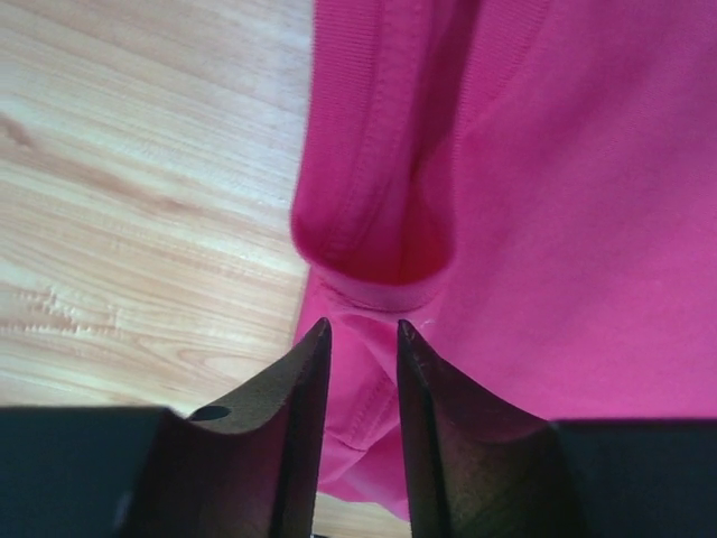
Input: What is the distance between the camera and the shirt seen at 583,202? Use cm. Digits only.
Output: 15
Input: Distance from camera: which is greater, the spot at 573,337 or the spot at 630,64?
Output: spot at 573,337
Input: How far from the camera would you say the spot at 512,482 is? Use cm. Digits only.
Output: 4
Input: If you measured straight from the shirt seen at 583,202 to the spot at 573,337 with a ruler, what would you get? Use cm. Digits only.
Output: 7
Input: Find the distance between the spot at 227,353 and the camera. Use cm. Digits only.
Output: 21
